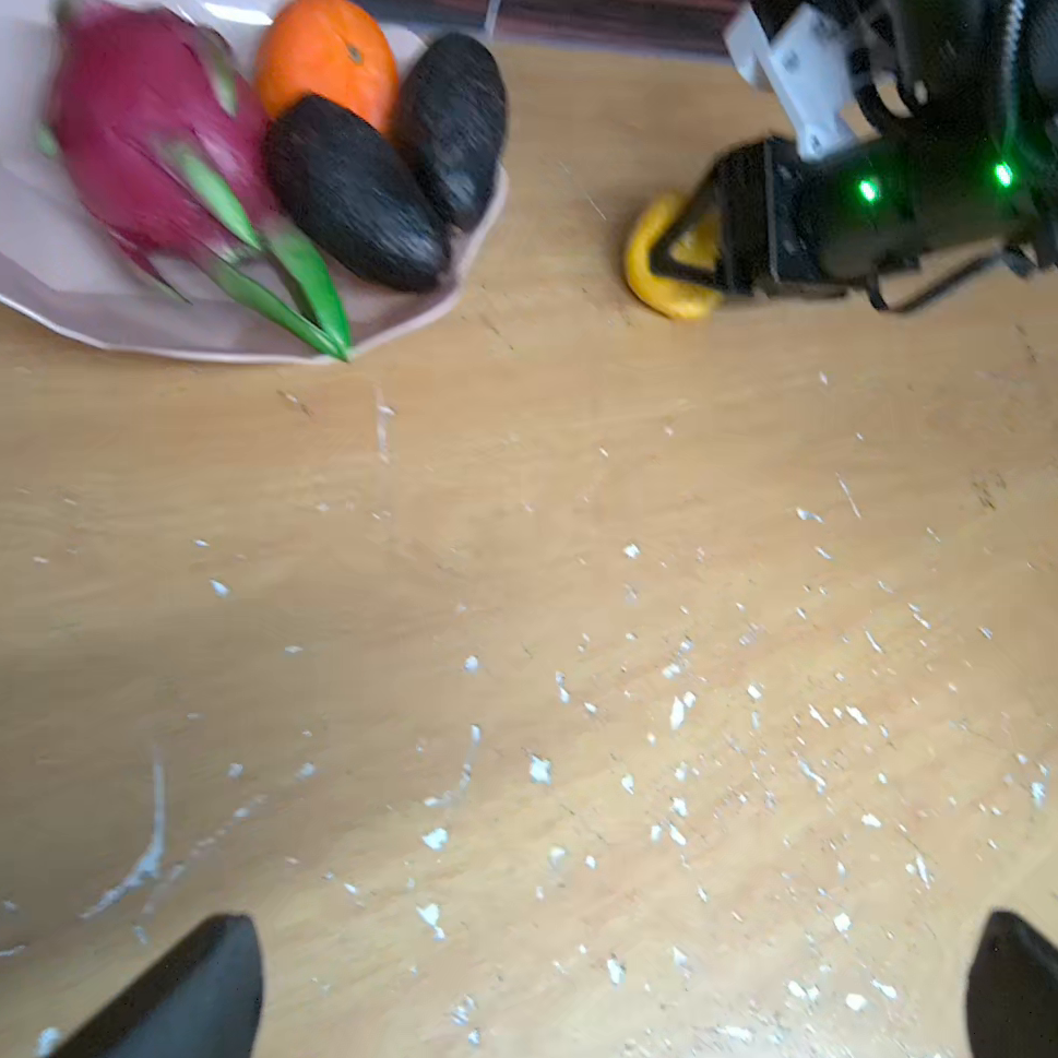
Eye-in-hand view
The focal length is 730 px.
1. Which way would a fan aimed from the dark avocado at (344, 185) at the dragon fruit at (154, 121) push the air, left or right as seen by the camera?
left
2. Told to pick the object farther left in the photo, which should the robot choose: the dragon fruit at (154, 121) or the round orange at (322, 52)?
the dragon fruit
